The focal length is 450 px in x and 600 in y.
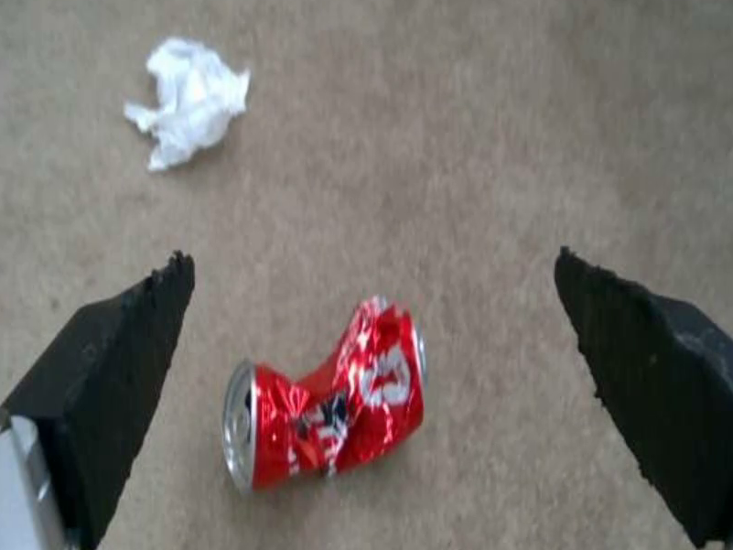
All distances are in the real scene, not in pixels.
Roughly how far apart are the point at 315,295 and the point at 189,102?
15.2cm

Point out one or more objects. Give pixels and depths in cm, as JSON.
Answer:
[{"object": "white tissue", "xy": [186, 98], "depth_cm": 34.8}, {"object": "crushed red can", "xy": [330, 401], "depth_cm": 27.0}]

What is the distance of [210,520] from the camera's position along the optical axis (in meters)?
0.259

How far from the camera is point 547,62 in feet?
1.644

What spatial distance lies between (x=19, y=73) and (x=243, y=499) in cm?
33.5

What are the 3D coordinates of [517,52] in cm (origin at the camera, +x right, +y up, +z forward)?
(16.5, 18.3, 49.9)

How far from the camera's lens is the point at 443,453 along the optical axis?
30.3 centimetres

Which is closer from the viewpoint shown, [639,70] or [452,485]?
[452,485]

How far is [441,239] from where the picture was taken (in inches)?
14.81

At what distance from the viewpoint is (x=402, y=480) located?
290 millimetres

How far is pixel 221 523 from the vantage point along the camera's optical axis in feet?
0.853

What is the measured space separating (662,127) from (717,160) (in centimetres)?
5.8

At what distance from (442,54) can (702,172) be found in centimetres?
27.8

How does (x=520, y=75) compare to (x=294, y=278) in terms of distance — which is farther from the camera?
(x=520, y=75)

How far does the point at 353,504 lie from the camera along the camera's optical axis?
0.914 feet

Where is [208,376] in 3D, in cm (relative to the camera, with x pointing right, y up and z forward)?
(-10.6, -5.1, 29.3)

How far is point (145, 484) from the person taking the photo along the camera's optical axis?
0.852ft

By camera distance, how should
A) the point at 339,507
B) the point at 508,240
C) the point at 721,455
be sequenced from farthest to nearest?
the point at 508,240
the point at 339,507
the point at 721,455
